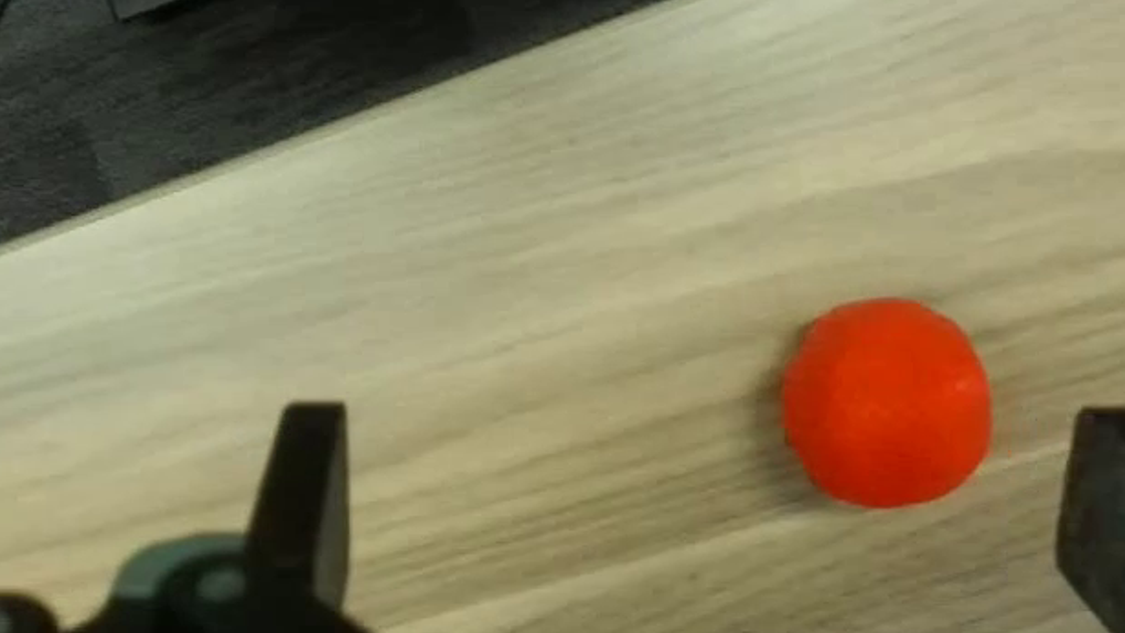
The picture puts the red ball at a depth of eleven inches.
